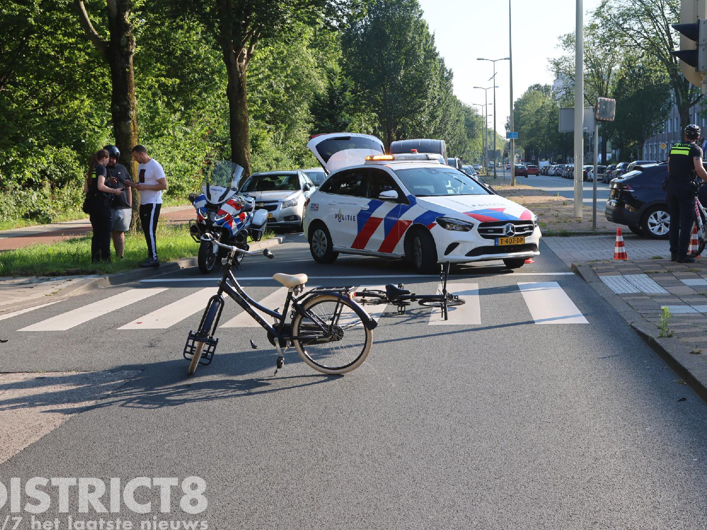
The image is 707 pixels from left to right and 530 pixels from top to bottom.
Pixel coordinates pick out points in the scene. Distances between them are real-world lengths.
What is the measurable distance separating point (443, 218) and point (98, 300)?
4737 millimetres

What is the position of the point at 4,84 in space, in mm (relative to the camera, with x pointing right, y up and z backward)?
(-10272, 5301, -26266)

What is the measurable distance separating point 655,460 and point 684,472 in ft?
0.64

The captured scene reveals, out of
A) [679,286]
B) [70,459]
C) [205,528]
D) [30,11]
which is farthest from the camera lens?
[30,11]

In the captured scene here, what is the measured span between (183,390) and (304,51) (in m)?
52.5

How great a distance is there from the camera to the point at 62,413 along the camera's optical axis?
583 centimetres

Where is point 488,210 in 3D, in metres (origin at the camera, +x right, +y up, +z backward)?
(1.92, 0.78, -12.53)

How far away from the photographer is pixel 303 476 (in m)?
4.42

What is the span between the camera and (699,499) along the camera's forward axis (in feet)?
13.1

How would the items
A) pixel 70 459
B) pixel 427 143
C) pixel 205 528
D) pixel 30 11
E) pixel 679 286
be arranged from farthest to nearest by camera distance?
pixel 427 143 → pixel 30 11 → pixel 679 286 → pixel 70 459 → pixel 205 528

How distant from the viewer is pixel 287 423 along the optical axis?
540cm

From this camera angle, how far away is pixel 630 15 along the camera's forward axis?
61.6 metres

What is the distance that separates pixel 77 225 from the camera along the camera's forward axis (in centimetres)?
2560

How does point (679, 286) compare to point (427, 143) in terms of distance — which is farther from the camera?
point (427, 143)

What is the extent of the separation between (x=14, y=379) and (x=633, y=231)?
1375cm

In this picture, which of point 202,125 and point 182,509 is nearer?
point 182,509

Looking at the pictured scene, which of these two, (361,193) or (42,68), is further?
(42,68)

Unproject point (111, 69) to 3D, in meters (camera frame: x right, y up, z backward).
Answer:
(-4.77, 3.86, -17.55)

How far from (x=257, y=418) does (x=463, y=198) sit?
8.20m

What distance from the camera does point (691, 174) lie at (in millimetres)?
12117

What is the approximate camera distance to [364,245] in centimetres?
1373

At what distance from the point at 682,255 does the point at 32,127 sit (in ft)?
58.1

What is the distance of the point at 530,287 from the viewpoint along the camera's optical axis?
11.3 metres
